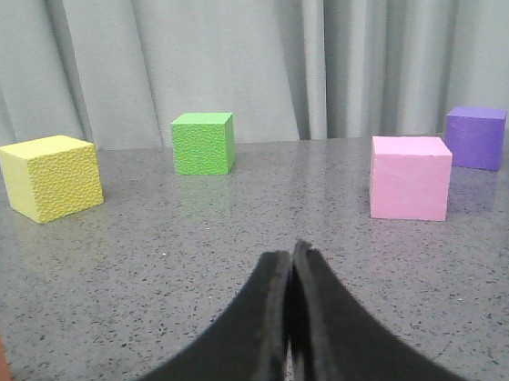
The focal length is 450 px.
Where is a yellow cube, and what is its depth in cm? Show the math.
Position in the image: (49, 177)
Endpoints: (5, 188), (98, 169)
Apparent size = √((98 - 5)² + (188 - 169)²) = 95 px
Real size ≈ 8.5 cm
Depth = focal length · real size / apparent size = 450 · 8.5 / 95 = 40.3 cm
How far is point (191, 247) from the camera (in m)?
0.35
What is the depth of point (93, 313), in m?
0.27
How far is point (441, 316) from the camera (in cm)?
26.2
